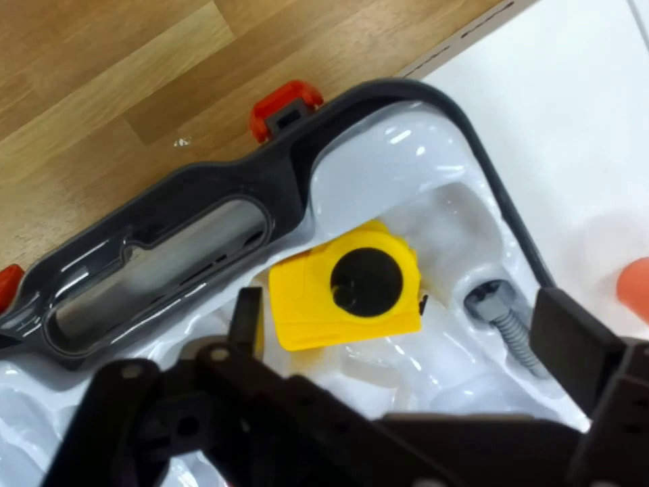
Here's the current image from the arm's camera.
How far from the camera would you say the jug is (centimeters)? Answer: can't see any jug
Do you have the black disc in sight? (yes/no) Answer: yes
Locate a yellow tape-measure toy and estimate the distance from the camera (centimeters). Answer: column 324, row 297, 19.7cm
